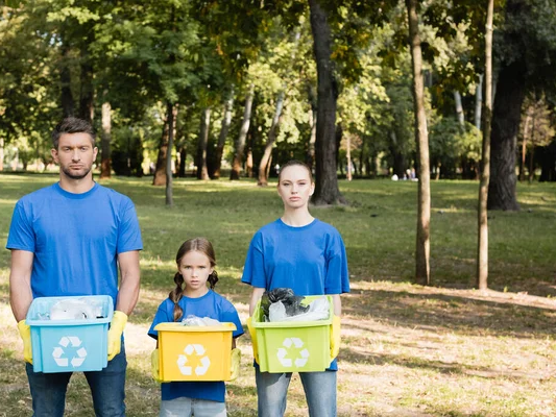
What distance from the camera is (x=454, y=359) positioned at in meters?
7.95

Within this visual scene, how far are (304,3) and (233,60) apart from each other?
1387mm

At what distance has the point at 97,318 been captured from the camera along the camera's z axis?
374cm

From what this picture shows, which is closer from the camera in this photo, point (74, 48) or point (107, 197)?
point (107, 197)

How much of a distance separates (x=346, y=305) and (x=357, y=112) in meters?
30.7

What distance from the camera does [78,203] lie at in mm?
3965

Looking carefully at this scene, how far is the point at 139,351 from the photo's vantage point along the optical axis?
7995 millimetres

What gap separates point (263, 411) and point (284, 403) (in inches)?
4.2

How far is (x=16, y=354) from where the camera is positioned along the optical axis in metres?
7.74

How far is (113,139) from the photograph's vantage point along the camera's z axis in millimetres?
66137

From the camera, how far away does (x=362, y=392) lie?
264 inches

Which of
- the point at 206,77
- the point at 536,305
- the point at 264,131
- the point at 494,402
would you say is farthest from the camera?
the point at 264,131

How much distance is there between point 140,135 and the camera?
65.8 metres

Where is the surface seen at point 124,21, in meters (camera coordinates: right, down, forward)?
(-4.32, -5.27, 24.84)

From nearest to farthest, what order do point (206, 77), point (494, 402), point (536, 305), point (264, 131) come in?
1. point (494, 402)
2. point (536, 305)
3. point (206, 77)
4. point (264, 131)

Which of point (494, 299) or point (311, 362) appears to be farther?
point (494, 299)

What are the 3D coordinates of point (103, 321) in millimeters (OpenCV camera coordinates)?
(-719, 467, 3640)

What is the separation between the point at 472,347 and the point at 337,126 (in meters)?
37.5

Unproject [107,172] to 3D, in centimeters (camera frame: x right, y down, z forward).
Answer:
(-910, -193, 4718)

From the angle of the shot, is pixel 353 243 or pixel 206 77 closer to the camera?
pixel 353 243

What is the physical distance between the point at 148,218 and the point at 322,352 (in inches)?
766

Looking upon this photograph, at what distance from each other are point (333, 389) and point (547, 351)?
4636 mm

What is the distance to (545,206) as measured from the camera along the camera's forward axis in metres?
27.8
